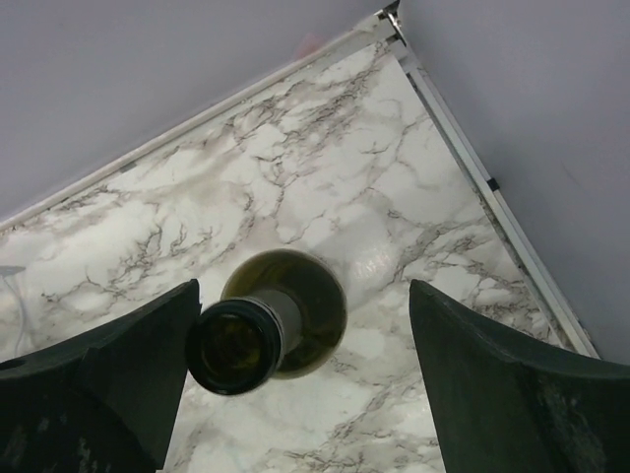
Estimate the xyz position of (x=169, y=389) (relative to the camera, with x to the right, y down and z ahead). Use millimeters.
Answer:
(-46, 46, 118)

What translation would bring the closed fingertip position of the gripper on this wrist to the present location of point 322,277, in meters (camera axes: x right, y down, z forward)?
(0.008, 0.001, 0.060)

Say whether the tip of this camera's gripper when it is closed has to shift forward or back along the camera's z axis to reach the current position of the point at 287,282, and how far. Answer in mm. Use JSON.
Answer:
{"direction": "forward", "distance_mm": 55}

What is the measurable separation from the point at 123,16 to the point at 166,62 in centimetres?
6.5

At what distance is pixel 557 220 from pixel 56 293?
1.716 feet

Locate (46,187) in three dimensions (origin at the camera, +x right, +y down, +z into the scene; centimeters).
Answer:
(-29.9, -5.7, 42.1)

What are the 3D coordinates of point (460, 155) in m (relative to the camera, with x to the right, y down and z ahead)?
(0.152, -0.090, 0.412)

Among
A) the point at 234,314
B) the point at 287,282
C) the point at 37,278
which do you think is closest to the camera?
the point at 234,314

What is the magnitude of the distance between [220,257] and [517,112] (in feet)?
1.050

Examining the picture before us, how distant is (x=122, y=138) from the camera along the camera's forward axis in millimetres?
409

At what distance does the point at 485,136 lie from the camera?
41.1 cm

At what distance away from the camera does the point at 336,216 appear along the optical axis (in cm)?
40.6

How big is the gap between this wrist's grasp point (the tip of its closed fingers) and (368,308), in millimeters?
258

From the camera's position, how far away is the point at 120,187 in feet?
1.382

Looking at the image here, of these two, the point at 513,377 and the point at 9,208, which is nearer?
the point at 513,377

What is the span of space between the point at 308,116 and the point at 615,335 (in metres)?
0.383

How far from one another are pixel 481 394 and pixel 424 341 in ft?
0.142

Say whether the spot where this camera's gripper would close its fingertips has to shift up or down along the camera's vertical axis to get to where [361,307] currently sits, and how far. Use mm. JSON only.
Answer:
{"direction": "down", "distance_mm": 51}

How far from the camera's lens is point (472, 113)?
0.412 meters

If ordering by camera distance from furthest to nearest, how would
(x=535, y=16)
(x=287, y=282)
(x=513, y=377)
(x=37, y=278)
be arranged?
(x=37, y=278) → (x=535, y=16) → (x=287, y=282) → (x=513, y=377)

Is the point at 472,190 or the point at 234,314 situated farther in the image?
the point at 472,190

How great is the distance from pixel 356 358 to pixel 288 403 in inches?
3.26

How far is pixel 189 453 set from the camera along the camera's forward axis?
15.36 inches

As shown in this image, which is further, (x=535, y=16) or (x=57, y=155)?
(x=57, y=155)

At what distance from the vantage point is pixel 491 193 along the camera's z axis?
409 mm

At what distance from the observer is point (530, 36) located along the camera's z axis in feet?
0.942

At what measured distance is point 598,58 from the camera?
0.805ft
